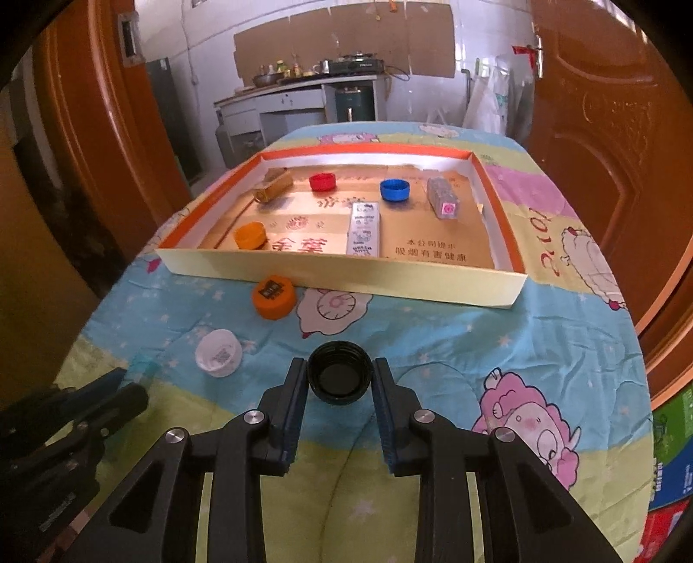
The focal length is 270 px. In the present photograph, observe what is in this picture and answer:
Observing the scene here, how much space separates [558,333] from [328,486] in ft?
0.56

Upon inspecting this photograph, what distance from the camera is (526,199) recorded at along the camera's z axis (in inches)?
9.98

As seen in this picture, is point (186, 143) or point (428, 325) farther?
point (186, 143)

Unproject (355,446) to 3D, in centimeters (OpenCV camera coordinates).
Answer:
(0.7, 7.4, 11.7)

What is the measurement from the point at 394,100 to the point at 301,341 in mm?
2106

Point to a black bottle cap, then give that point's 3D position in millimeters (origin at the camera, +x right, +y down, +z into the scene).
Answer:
(339, 377), at (-1, 39, 124)

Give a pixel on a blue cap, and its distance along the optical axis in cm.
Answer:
(394, 190), 24.0 cm

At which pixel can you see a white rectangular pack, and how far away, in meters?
[364, 229], 0.206 meters

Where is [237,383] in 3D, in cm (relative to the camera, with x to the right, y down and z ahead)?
(-6.3, 5.3, 14.8)

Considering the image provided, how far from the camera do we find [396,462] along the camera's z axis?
0.07 meters

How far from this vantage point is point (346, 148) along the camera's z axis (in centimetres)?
31.7

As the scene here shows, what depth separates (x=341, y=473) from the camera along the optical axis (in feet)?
0.36

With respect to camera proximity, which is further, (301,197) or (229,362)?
(301,197)

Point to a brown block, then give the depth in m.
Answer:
(273, 186), 0.284 m

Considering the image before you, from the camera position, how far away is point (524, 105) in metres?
0.97

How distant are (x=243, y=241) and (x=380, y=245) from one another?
0.12 m

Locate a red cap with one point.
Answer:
(323, 181)

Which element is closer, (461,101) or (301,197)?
(301,197)

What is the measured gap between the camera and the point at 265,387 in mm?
144

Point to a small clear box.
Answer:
(443, 198)

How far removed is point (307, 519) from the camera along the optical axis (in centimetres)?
9.3

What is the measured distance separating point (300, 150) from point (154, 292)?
26.4cm

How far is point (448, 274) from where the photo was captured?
14.9cm
